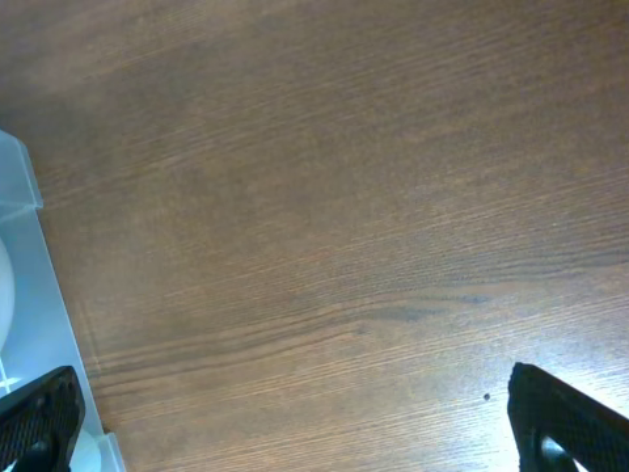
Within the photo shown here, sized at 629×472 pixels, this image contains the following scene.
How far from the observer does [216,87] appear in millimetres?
356

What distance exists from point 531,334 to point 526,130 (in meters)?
0.16

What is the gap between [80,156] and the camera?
1.185ft

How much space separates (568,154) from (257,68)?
0.836 ft

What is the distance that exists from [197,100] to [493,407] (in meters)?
0.34

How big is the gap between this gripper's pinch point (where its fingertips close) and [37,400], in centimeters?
4.9

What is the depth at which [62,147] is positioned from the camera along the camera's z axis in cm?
36.3

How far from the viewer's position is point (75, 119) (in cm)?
36.3

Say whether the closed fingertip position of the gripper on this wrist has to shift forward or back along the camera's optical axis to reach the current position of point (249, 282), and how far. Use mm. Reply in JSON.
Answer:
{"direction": "forward", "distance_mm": 253}

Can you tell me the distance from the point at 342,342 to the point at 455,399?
0.313ft

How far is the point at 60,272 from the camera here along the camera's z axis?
35.8 centimetres

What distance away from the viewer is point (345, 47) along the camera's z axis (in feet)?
1.15

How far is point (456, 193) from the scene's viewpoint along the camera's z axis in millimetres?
341

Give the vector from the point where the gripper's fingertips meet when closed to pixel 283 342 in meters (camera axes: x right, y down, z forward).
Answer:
(-0.019, 0.052, 0.249)

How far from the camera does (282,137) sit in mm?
351

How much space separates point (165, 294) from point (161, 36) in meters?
0.23

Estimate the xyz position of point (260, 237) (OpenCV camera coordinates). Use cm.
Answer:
(-4.5, 0.2, 34.8)

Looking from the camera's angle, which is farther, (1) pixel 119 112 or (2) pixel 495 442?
(1) pixel 119 112

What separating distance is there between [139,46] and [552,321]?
1.336 ft

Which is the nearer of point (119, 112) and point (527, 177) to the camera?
point (527, 177)

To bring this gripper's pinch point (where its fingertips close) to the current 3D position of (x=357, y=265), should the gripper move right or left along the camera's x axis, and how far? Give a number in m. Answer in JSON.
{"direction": "right", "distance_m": 0.040}

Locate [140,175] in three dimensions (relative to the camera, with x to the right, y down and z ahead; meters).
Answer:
(-0.150, -0.053, 0.357)

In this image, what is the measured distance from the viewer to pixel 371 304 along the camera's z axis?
341 millimetres

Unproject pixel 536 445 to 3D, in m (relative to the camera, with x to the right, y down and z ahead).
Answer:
(0.044, 0.042, 0.087)

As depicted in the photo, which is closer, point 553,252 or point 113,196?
point 553,252
